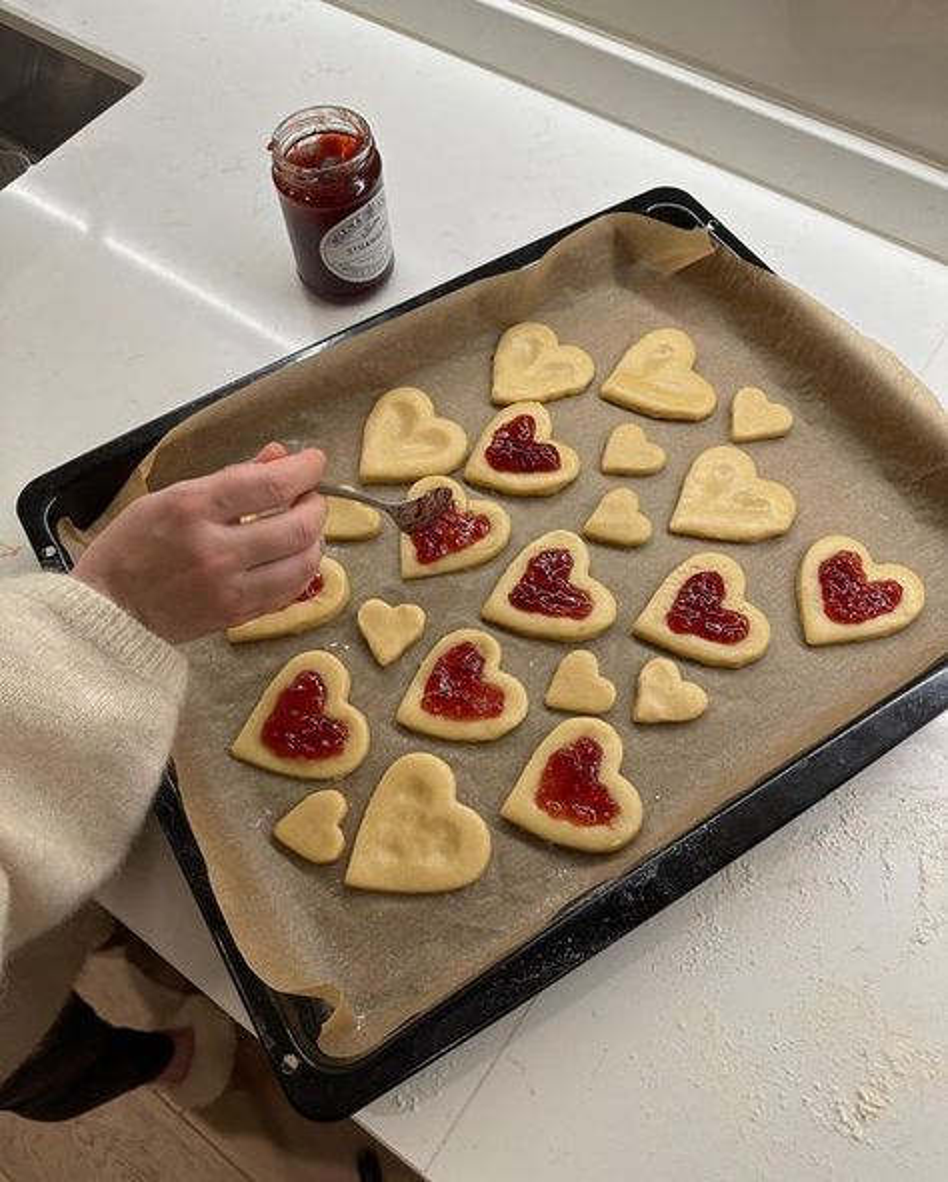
Query: Compute the depth of the jam jar located at (333, 201) in camera coordinates. (Unit: centimetres) Leave out the unit.
Result: 92
Query: Tell me how far into the scene the raw cookie dough heart located at (577, 791) sits, measured from the camera. (Unit: centimetres) Leave out the unit.
Result: 82
Query: Quick one: depth of the red jam filling located at (305, 723)? (Unit: centimetres) Leave out the unit.
Result: 85
Query: Is the jar label or is the heart-shaped cookie located at (419, 833) the farther one from the camera?
Result: jar label
Query: does the camera sit more than 60 centimeters from the spot at pixel (699, 639)
Result: yes
Query: Estimate how far the red jam filling located at (305, 723) lies from the raw cookie dough heart located at (577, 791) in the physical scene. (Unit: centimetres) Leave out the unit.
Result: 13
